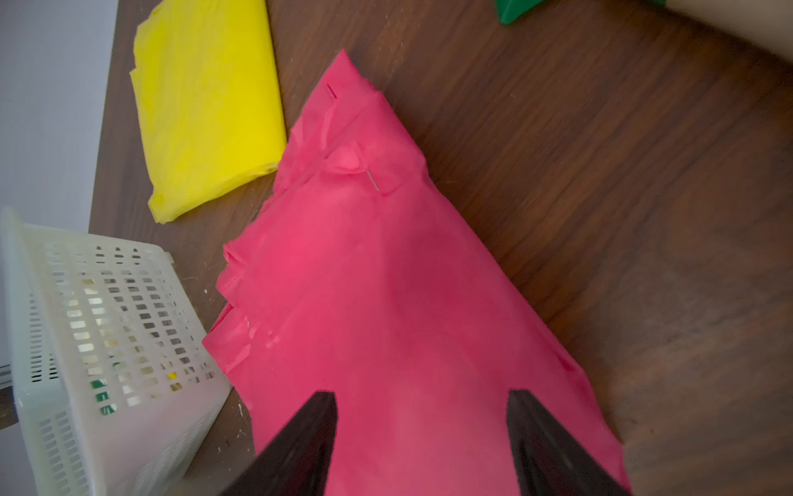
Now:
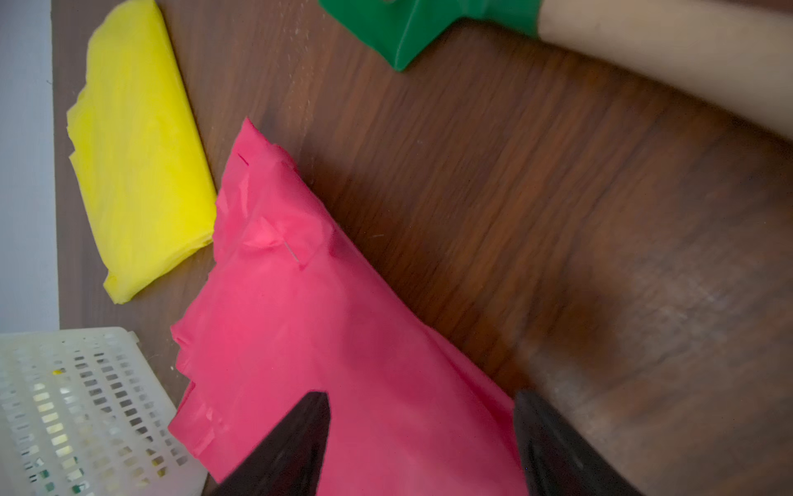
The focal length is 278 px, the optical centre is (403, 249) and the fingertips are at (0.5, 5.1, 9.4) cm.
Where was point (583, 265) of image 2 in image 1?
[658, 228]
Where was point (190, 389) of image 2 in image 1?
[227, 310]
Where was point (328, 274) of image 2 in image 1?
[414, 202]
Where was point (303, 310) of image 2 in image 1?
[378, 235]
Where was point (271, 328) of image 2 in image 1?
[338, 251]
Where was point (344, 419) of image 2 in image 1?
[408, 340]
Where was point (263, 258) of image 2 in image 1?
[343, 183]
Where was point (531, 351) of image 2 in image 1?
[589, 303]
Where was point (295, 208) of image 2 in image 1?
[386, 137]
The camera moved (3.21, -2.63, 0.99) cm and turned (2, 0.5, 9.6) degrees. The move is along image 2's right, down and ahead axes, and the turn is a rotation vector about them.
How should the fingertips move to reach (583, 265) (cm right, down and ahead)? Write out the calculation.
In image 1: (658, 228)
Lens distortion: small
Corrected for the turn = (658, 228) rotated by (-2, -0.5, -9.6) degrees = (646, 196)
Parallax in y = 196 - 265 = -69 px
Pixels from centre = 196 - 249 = -53 px
Depth = (focal length * move down - pixels from centre * move ahead) / parallax = (278 * (-2.63) - (-53) * 0.99) / (-69) = (-731.14 - (-52.47)) / (-69) = -678.67 / (-69) = 9.8 cm
Right of the camera = (x - centre x) * depth / focal length = (583 - 403) * 9.8 / 278 = 6.3 cm
Down from the camera = (y - centre y) * depth / focal length = (265 - 249) * 9.8 / 278 = 0.6 cm
From the fingertips = (right, down, depth) - fingertips = (6.3, 0.6, 9.8) - (0.5, 5.1, 9.4) = (5.8, -4.5, 0.4) cm
Between the fingers? no
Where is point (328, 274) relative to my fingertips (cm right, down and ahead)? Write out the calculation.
In image 1: (414, 202)
Lens distortion: small
Corrected for the turn = (414, 202) rotated by (-2, -0.5, -9.6) degrees = (404, 211)
Parallax in x = 404 - 328 = 76 px
Pixels from centre = 404 - 403 = 1 px
Depth = (focal length * move right - pixels from centre * move ahead) / parallax = (278 * 3.21 - 1 * 0.99) / 76 = (892.38 - 0.99) / 76 = 891.39 / 76 = 11.7 cm
Right of the camera = (x - centre x) * depth / focal length = (328 - 403) * 11.7 / 278 = -3.2 cm
Down from the camera = (y - centre y) * depth / focal length = (274 - 249) * 11.7 / 278 = 1.1 cm
From the fingertips = (right, down, depth) - fingertips = (-3.2, 1.1, 11.7) - (0.5, 5.1, 9.4) = (-3.7, -4.0, 2.3) cm
Between the fingers? no
